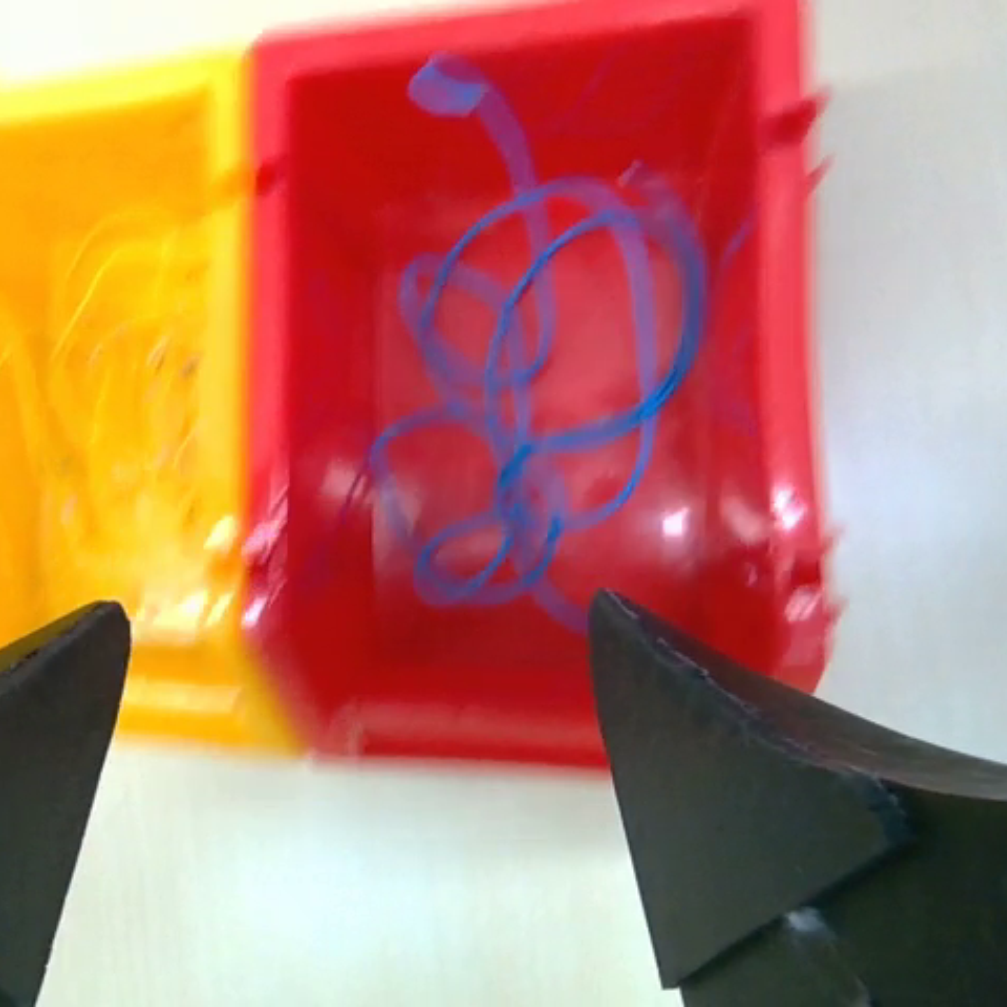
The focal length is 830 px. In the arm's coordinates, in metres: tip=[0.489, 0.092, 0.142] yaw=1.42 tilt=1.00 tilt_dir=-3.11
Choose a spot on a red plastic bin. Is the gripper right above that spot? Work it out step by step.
Red plastic bin: at (680, 93)
Going straight down, the gripper lands at: (461, 607)
Offset right in the picture ≈ 0.065 m
Offset up in the picture ≈ 0.125 m
Picture right, in the arm's axes = (cos(yaw), sin(yaw)) = (cos(1.42), sin(1.42)) = (0.150, 0.989)
Picture up, in the arm's axes = (-sin(yaw), cos(yaw)) = (-0.989, 0.150)
Move = offset right × picture right + offset up × picture up = 0.065 × (0.150, 0.989) + 0.125 × (-0.989, 0.150) = (-0.114, 0.083) m
Target = tip + move = (0.489, 0.092) + (-0.114, 0.083) = (0.375, 0.175) m
Length of the move = √((-0.114)² + 0.083²) = 0.141 m
Lined up (within 0.02 m)? 0.141 ≥ 0.02, so no
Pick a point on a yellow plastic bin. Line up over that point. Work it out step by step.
Yellow plastic bin: at (36, 456)
Going straight down, the gripper lands at: (461, 607)
Offset right in the picture ≈ -0.129 m
Offset up in the picture ≈ 0.048 m
Picture right, in the arm's axes = (cos(yaw), sin(yaw)) = (cos(1.42), sin(1.42)) = (0.150, 0.989)
Picture up, in the arm's axes = (-sin(yaw), cos(yaw)) = (-0.989, 0.150)
Move = offset right × picture right + offset up × picture up = -0.129 × (0.150, 0.989) + 0.048 × (-0.989, 0.150) = (-0.067, -0.120) m
Target = tip + move = (0.489, 0.092) + (-0.067, -0.120) = (0.422, -0.028) m
Length of the move = √((-0.067)² + (-0.120)²) = 0.137 m
Lined up before the move (within 0.02 m)? 0.137 ≥ 0.02, so no
